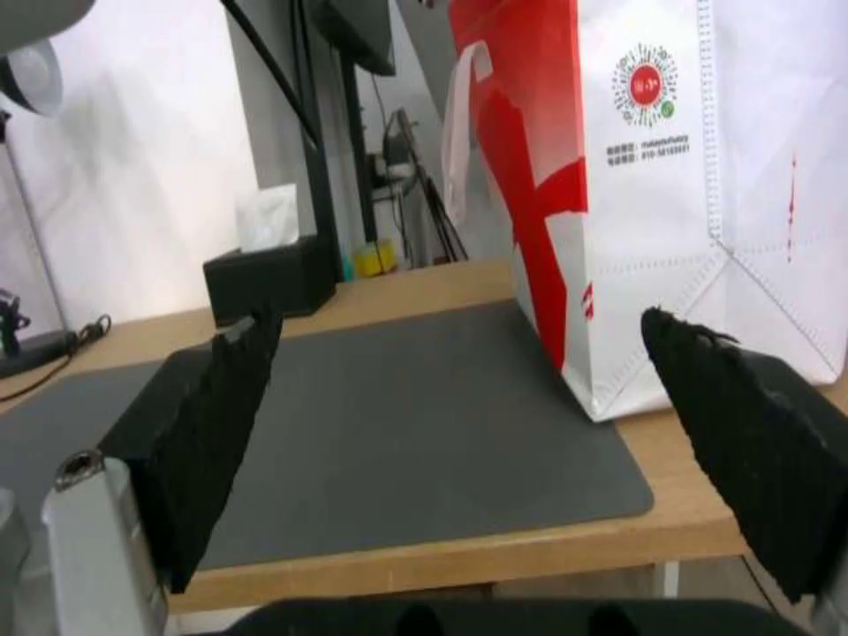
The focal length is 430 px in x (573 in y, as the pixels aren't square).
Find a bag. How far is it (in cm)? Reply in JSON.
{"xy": [667, 157], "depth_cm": 31.6}
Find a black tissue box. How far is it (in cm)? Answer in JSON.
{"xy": [292, 276], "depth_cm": 75.4}
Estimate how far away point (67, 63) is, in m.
0.881
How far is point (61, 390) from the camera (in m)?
0.661
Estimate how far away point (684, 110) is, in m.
0.310
